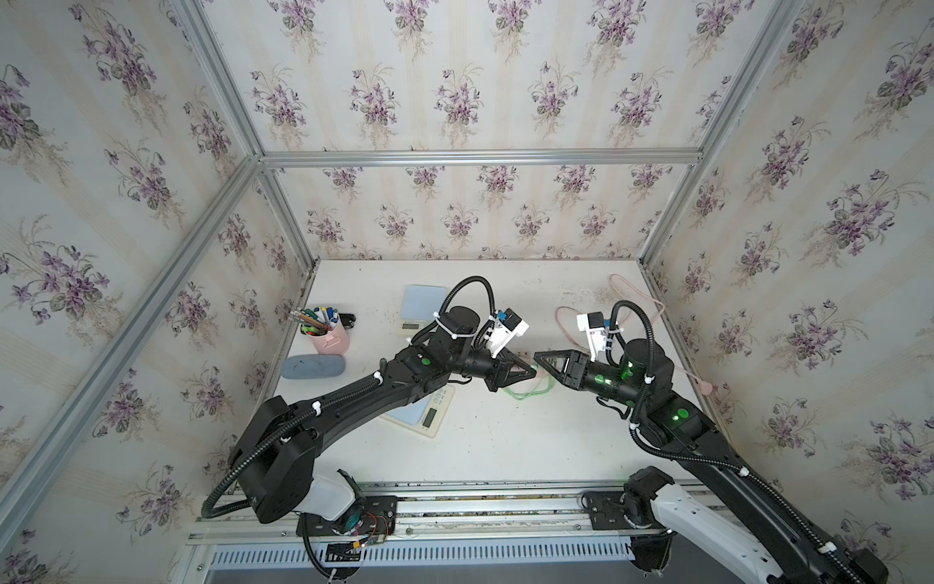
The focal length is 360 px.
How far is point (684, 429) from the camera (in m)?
0.518
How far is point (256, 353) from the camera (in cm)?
96.1
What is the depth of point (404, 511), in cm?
75.3
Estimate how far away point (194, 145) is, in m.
0.756
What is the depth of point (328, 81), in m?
0.839
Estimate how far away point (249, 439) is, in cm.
43.7
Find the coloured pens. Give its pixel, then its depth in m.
(317, 320), 0.940 m
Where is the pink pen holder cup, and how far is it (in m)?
(335, 341), 0.924 m
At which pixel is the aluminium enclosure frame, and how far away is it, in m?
(698, 158), 0.960 m
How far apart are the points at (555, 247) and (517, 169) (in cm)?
33.5
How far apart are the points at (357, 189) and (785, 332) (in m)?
1.122
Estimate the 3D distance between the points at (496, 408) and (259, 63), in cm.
97.6
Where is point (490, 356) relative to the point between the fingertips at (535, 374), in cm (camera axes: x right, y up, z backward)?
-9.1, 4.3, 4.5
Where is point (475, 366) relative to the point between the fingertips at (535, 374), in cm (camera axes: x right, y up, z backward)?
-11.9, 2.7, 5.7
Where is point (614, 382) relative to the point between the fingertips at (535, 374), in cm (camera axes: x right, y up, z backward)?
11.3, 1.1, 10.9
